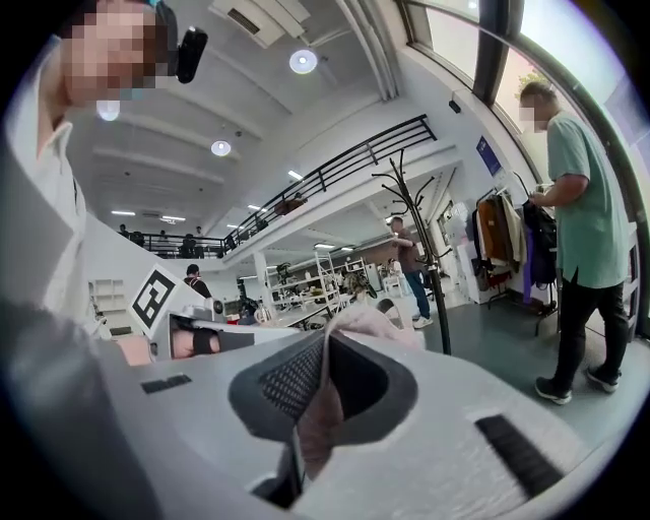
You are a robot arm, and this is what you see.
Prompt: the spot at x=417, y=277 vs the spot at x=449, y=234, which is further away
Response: The spot at x=449, y=234

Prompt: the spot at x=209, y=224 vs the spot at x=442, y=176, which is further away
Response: The spot at x=209, y=224

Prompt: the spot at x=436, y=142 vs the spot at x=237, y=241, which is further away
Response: The spot at x=237, y=241

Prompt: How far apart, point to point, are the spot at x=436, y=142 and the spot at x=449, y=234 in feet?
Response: 6.2 ft

